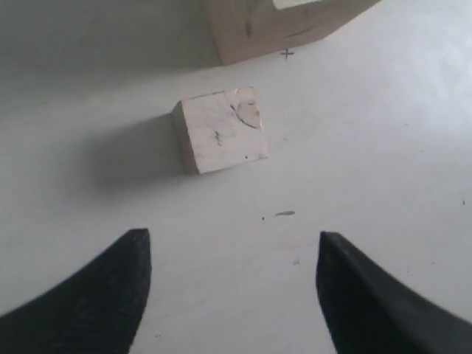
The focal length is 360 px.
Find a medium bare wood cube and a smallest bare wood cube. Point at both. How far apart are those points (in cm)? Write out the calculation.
Medium bare wood cube: at (249, 29), depth ≈ 17.8 cm
Smallest bare wood cube: at (218, 125), depth ≈ 18.4 cm
Gap in the image plane ≈ 4.9 cm
Depth gap = 18.4 − 17.8 = 0.6 cm
Straight-line distance = √(gap in the image plane² + depth gap²) = √(4.9² + 0.6²) = 4.9 cm
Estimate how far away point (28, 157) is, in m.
0.191
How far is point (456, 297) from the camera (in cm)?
27.4
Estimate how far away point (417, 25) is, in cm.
27.7
